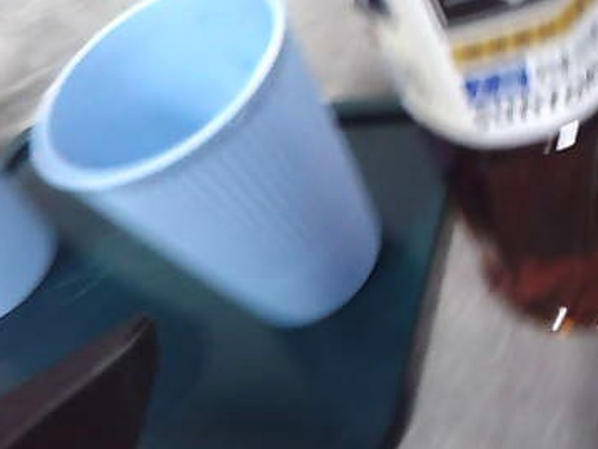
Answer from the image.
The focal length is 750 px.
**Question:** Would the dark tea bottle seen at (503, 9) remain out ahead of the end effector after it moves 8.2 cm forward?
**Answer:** No.

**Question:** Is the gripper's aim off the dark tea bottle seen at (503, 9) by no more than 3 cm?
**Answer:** No.

